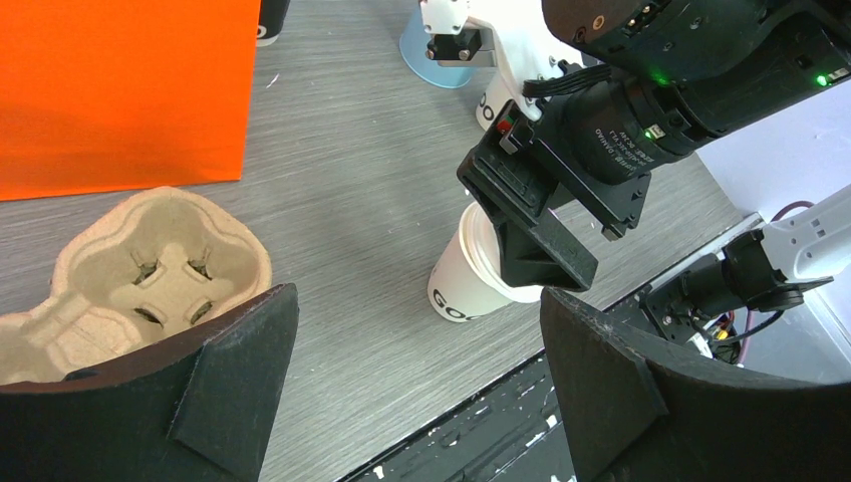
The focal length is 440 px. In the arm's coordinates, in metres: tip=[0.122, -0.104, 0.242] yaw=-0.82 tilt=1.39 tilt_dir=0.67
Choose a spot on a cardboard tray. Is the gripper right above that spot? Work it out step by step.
Cardboard tray: pixel (150, 252)
Where the gripper would land: (301, 397)
Error right in the picture ≈ -0.120 m
Error up in the picture ≈ 0.078 m
Picture right, in the arm's axes = (cos(yaw), sin(yaw)) = (cos(-0.82), sin(-0.82)) = (0.682, -0.731)
Picture up, in the arm's axes = (-sin(yaw), cos(yaw)) = (0.731, 0.682)
Move = error right × picture right + error up × picture up = -0.120 × (0.682, -0.731) + 0.078 × (0.731, 0.682) = (-0.025, 0.141) m
Target = tip + move = (0.122, -0.104) + (-0.025, 0.141) = (0.097, 0.037) m
Distance to move = √((-0.025)² + 0.141²) = 0.143 m
Lined up (within 0.02 m)? 0.143 ≥ 0.02, so no
